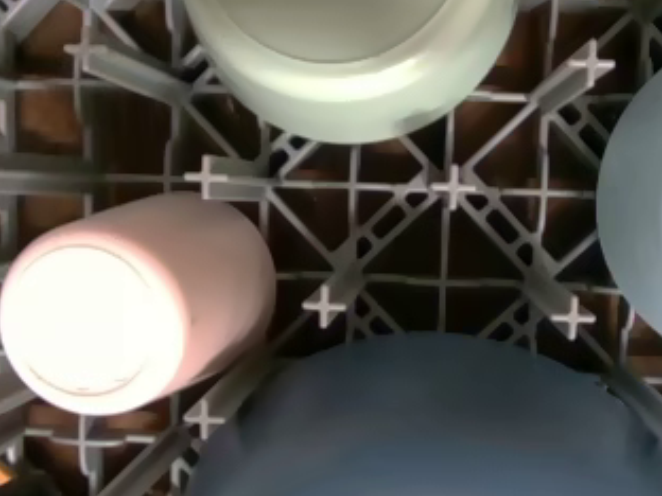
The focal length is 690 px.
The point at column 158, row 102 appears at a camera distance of 300 millimeters.
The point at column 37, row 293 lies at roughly 203 millimeters from the camera.
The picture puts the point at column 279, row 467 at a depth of 213 millimeters.
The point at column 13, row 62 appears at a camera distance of 312 millimeters.
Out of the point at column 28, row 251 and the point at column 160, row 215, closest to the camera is the point at column 28, row 251.
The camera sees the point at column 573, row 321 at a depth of 201 millimeters.
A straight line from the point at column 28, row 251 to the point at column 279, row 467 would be 98 millimeters long.
